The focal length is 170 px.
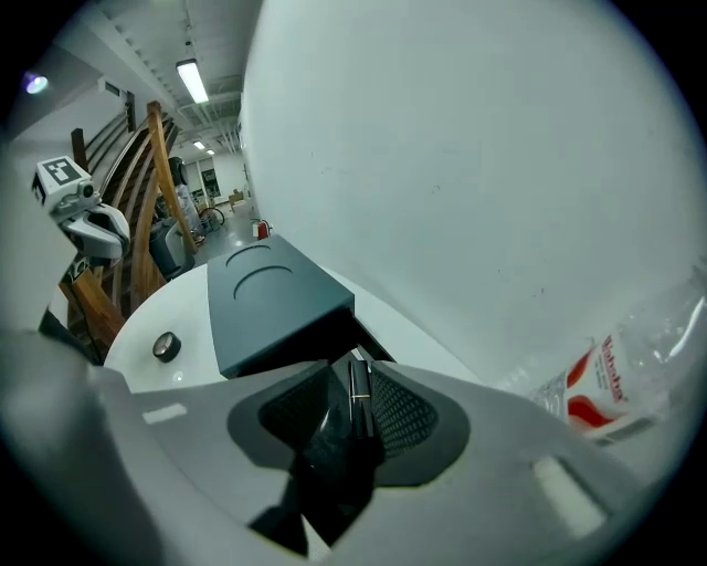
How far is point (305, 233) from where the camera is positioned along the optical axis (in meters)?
0.538

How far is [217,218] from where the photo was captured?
2938mm

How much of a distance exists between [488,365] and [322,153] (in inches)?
16.96

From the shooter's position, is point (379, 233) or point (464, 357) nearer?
point (464, 357)

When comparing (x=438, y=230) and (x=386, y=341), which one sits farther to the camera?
(x=386, y=341)

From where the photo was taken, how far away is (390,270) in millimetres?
237

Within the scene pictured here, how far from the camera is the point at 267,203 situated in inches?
44.57

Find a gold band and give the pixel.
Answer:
(361, 396)

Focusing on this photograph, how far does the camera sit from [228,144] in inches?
135.87

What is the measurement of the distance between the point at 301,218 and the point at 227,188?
228.98 inches

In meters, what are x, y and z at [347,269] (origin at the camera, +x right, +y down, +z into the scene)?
(-0.007, -0.024, 0.354)

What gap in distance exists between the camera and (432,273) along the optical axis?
0.176 m

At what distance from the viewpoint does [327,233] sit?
1.262 feet

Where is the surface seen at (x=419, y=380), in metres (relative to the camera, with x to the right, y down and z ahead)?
(0.034, 0.050, 0.072)

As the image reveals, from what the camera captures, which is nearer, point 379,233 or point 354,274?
point 379,233

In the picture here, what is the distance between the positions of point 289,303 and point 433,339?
18.9cm

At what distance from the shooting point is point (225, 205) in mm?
4478

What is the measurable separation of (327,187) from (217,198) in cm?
608.3
